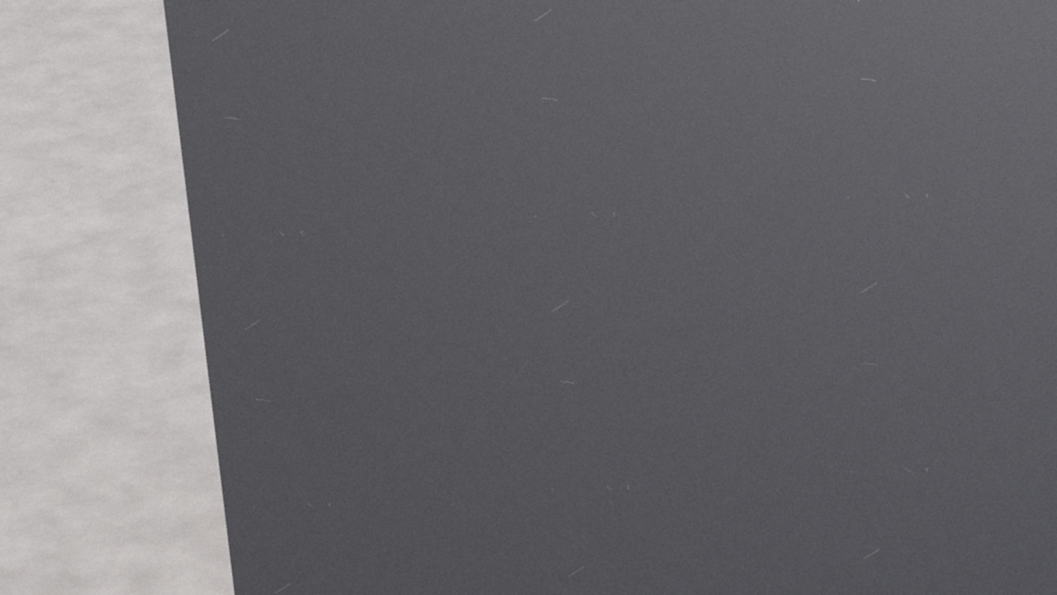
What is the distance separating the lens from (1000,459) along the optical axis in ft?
2.51

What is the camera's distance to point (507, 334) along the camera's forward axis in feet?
2.45

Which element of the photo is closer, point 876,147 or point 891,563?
point 876,147

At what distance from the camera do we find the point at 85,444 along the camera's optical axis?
312.3 centimetres

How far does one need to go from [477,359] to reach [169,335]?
2632mm

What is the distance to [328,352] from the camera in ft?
2.45

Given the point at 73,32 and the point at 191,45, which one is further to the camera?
the point at 73,32

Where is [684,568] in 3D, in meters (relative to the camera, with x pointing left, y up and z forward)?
(-0.042, -0.072, 0.777)

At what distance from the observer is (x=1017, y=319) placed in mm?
746

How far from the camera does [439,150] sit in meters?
0.72

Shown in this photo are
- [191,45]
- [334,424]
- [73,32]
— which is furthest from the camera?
[73,32]

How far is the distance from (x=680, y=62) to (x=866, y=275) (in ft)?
0.25

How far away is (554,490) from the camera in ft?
2.51

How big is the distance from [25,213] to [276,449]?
9.809ft

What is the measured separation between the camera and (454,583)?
0.78 meters

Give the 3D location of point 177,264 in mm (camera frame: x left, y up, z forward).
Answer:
(423, 39, 3524)

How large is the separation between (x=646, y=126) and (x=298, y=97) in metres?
0.09

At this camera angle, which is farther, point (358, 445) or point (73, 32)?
point (73, 32)

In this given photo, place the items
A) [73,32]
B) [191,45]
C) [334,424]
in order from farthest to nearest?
[73,32]
[334,424]
[191,45]

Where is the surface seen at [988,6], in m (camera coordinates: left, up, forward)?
(-0.112, 0.071, 0.710)

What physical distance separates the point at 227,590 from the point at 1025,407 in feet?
7.00

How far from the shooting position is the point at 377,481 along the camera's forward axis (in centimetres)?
76.4
